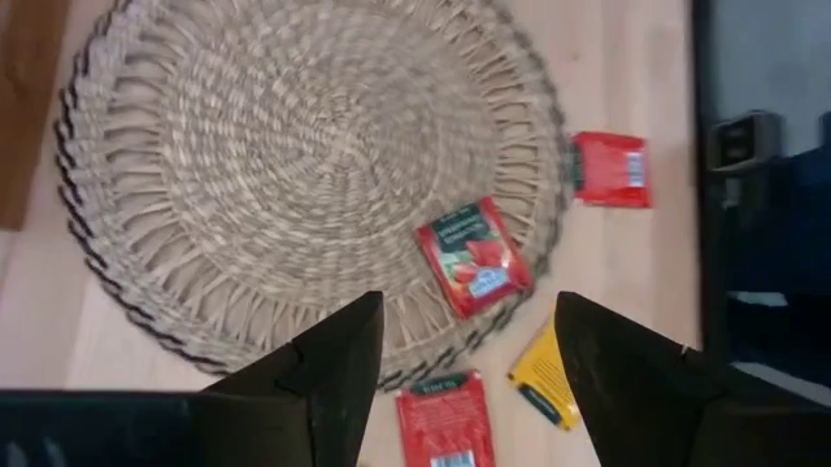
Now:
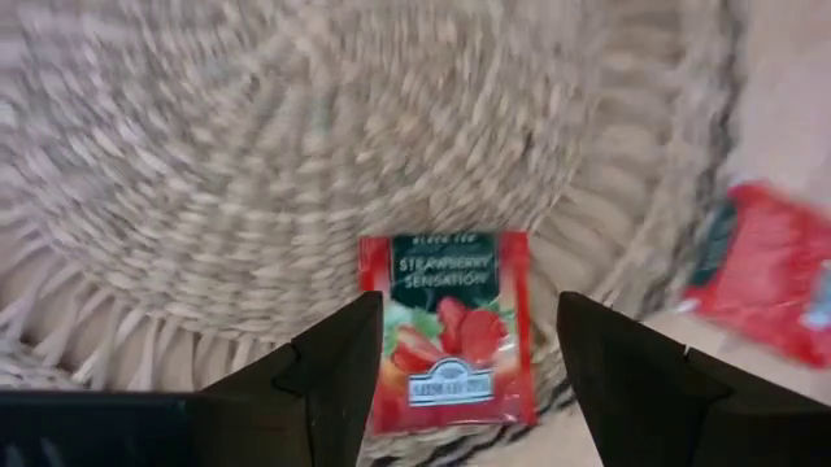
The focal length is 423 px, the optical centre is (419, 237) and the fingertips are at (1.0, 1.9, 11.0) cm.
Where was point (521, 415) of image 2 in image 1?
[527, 284]
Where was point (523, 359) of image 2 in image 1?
[516, 256]
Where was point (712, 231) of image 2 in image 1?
[573, 161]
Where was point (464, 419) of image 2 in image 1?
[501, 295]
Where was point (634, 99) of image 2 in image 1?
[509, 113]
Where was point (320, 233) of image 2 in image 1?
[394, 237]
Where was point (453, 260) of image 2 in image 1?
[463, 222]
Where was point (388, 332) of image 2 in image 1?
[448, 268]
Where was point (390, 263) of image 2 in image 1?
[435, 236]
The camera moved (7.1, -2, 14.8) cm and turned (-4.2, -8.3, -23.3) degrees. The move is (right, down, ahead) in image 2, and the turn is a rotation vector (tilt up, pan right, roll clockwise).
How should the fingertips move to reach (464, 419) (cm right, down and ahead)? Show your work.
In image 1: (501, 295)
Lens distortion: small
With the camera's turn undone = (501, 295) rotated by (4.2, 8.3, 23.3) degrees = (539, 307)
Disparity in y = 307 - 419 = -112 px
Pixels from centre = 307 - 237 = 70 px
Depth = (focal length * move down - pixels from centre * move ahead) / disparity = (423 * (-2) - 70 * 14.8) / (-112) = (-846 - 1036) / (-112) = -1882 / (-112) = 16.8 cm
Right of the camera = (x - centre x) * depth / focal length = (464 - 419) * 16.8 / 423 = 1.8 cm
Down from the camera = (y - centre y) * depth / focal length = (419 - 237) * 16.8 / 423 = 7.2 cm
Offset = (right, down, depth) - fingertips = (1.8, 7.2, 16.8) - (1.0, 1.9, 11.0) = (0.8, 5.3, 5.8) cm
Between the fingers? no
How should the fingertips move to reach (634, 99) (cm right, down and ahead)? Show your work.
In image 1: (509, 113)
Lens distortion: small
With the camera's turn undone = (509, 113) rotated by (4.2, 8.3, 23.3) degrees = (629, 134)
Disparity in y = 134 - 99 = 35 px
Pixels from centre = 134 - 237 = -103 px
Depth = (focal length * move down - pixels from centre * move ahead) / disparity = (423 * (-2) - (-103) * 14.8) / 35 = (-846 - (-1524.4)) / 35 = 678.4 / 35 = 19.4 cm
Right of the camera = (x - centre x) * depth / focal length = (634 - 419) * 19.4 / 423 = 9.9 cm
Down from the camera = (y - centre y) * depth / focal length = (99 - 237) * 19.4 / 423 = -6.3 cm
Offset = (right, down, depth) - fingertips = (9.9, -6.3, 19.4) - (1.0, 1.9, 11.0) = (8.9, -8.2, 8.4) cm
Between the fingers? no
